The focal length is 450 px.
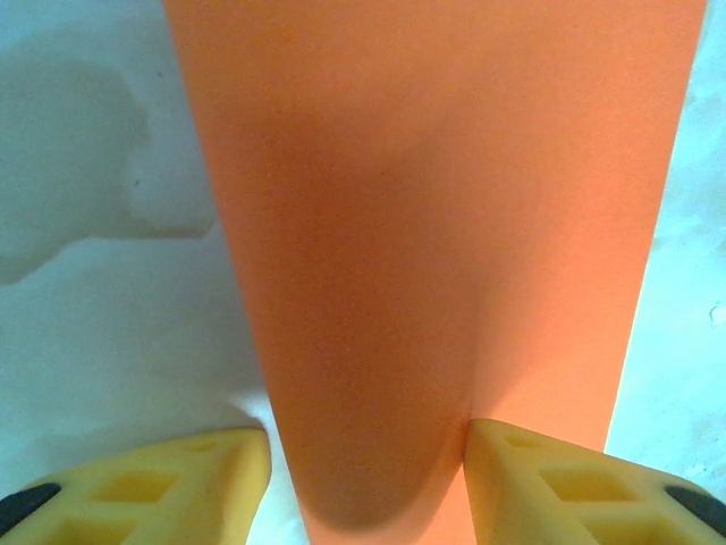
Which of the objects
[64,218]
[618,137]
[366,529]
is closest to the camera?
[64,218]

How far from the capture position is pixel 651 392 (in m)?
0.127

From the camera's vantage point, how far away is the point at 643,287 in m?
0.105

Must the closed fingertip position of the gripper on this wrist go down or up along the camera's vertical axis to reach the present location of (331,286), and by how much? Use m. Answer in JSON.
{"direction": "up", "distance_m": 0.032}

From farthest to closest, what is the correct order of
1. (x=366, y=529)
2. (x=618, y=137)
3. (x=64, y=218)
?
(x=366, y=529) → (x=618, y=137) → (x=64, y=218)

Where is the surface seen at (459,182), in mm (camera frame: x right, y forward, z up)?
(18, 76, 16)

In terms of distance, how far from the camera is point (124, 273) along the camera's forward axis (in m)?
0.066

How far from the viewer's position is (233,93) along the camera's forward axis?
60 mm

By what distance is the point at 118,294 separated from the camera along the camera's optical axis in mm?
68

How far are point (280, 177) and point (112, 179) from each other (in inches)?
0.90

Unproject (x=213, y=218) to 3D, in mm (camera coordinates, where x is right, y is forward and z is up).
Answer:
(-21, 67, 9)

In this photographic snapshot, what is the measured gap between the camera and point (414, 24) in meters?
0.063

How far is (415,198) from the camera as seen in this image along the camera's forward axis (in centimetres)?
7.5

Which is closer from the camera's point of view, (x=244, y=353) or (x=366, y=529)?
(x=244, y=353)

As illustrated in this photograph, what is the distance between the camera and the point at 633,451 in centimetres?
13.9

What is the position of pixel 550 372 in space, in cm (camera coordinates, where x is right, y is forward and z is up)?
(4.7, 10.6, -2.3)

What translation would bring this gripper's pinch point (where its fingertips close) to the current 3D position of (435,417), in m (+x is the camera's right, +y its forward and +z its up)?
(0.017, 0.004, 0.004)

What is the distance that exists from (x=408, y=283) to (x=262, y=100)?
0.129 ft

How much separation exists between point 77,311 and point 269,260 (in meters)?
0.030

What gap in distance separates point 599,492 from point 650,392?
0.073 m

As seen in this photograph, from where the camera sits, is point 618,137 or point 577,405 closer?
point 618,137

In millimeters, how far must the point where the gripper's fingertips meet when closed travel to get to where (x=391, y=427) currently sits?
7

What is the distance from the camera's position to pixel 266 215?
0.225 feet

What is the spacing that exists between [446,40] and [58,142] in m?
0.055

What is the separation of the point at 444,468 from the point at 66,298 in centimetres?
8.7

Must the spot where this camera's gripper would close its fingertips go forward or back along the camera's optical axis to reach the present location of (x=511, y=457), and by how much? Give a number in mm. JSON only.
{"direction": "back", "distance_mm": 21}

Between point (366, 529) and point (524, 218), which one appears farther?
point (366, 529)
